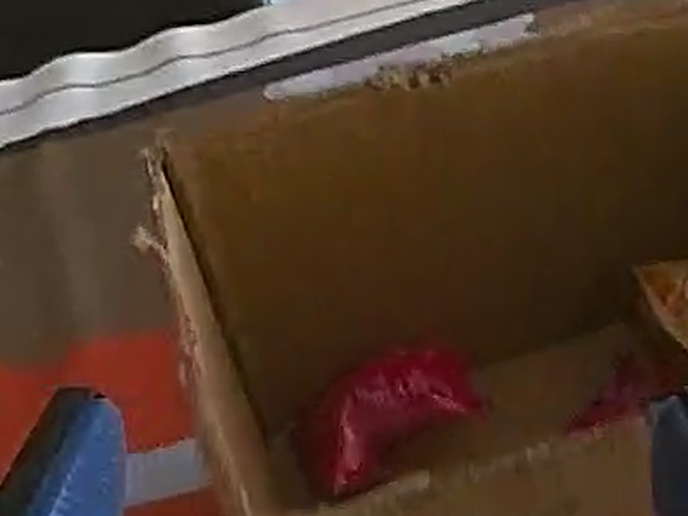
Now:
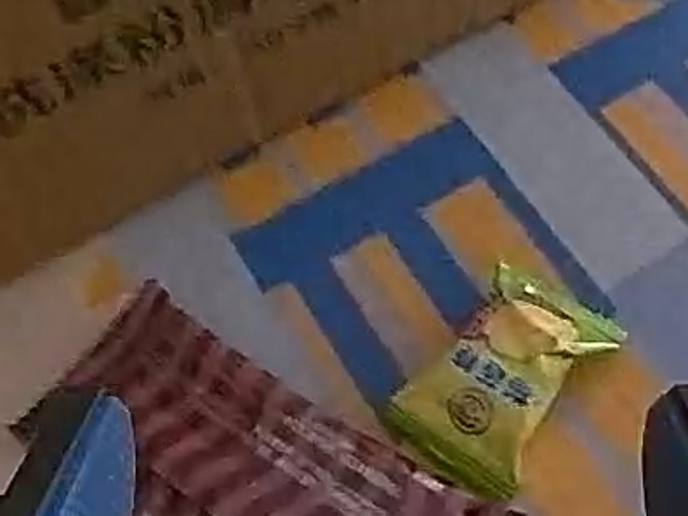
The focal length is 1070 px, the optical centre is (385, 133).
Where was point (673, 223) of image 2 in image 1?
out of view
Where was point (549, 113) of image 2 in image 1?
out of view
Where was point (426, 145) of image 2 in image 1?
out of view
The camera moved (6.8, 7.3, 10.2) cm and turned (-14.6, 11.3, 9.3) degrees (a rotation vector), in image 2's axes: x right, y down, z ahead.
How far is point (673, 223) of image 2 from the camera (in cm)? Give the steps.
Match in image 1: out of view, so can't triangulate
Depth by eye ≈ 23.2 cm
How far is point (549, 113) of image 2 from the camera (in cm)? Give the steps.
Match in image 1: out of view, so can't triangulate
Depth by eye ≈ 25.3 cm
